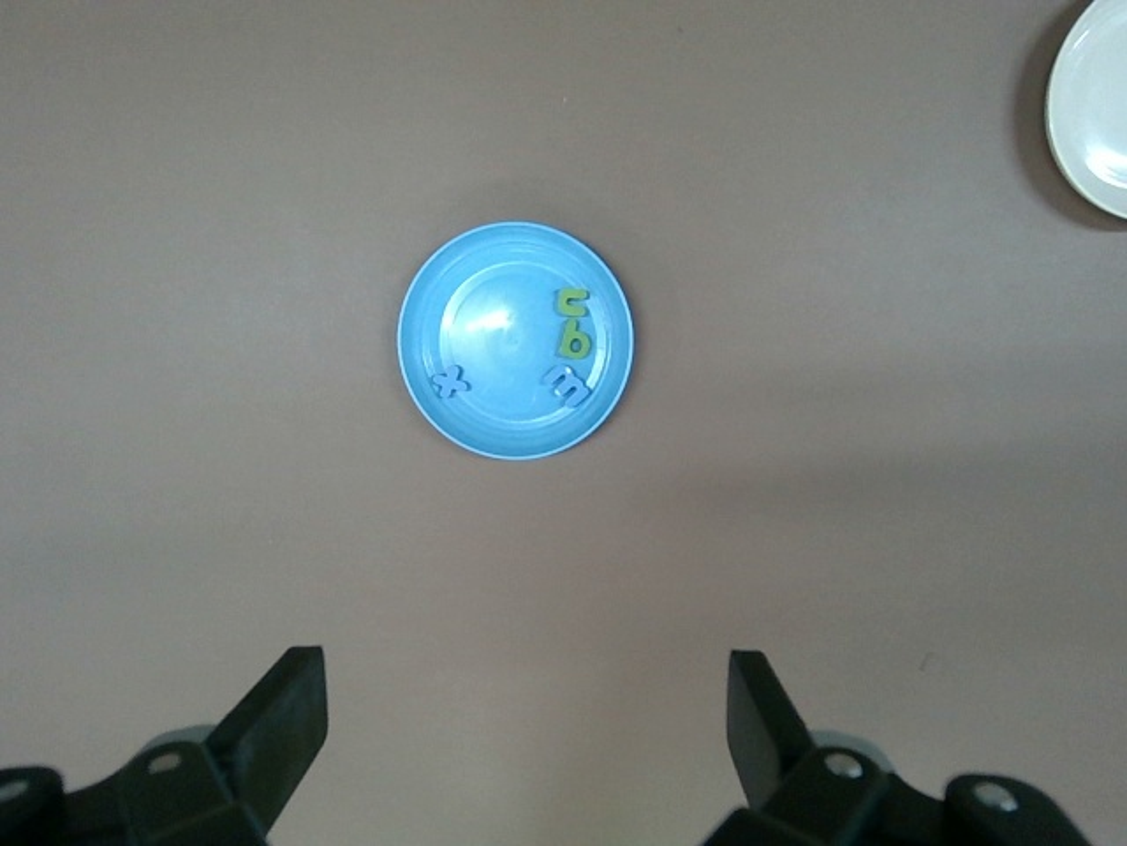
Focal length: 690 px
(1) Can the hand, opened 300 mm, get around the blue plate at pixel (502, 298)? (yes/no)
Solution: Yes.
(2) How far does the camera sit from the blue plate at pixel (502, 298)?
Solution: Around 58.9 cm.
